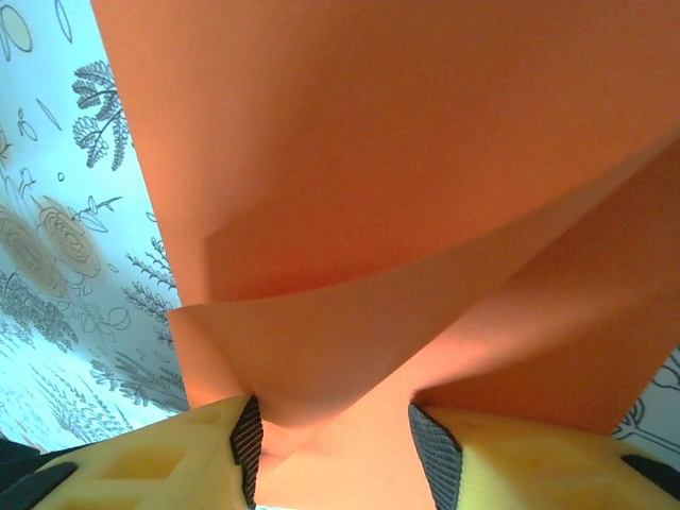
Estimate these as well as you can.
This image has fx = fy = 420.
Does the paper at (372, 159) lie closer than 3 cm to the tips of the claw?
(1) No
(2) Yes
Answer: 1
